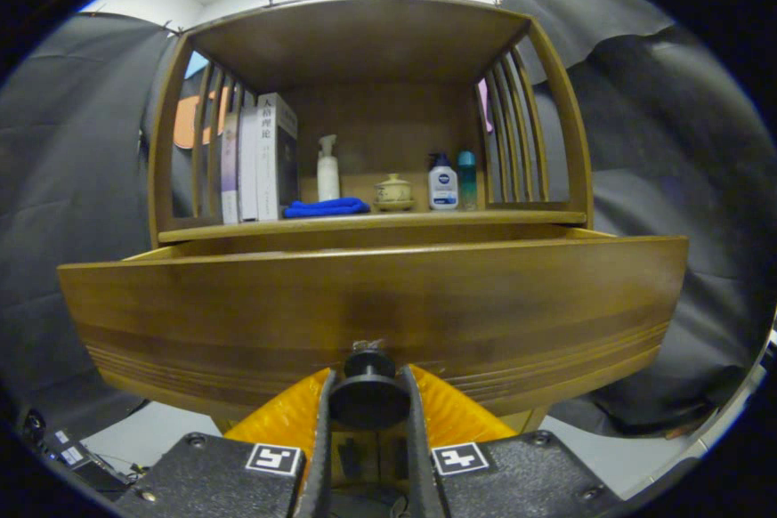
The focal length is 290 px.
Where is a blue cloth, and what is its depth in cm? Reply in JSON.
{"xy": [341, 206], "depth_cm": 47.3}
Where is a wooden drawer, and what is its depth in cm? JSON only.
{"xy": [522, 309], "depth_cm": 13.1}
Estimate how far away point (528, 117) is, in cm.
37.8
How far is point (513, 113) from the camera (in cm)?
41.1
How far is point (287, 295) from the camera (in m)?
0.130
